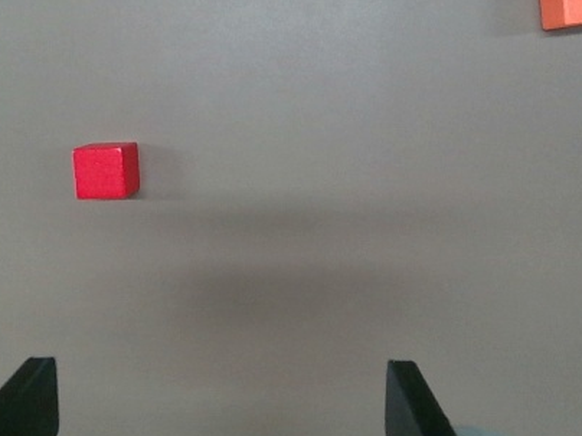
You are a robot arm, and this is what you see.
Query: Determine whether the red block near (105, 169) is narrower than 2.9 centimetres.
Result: Nope.
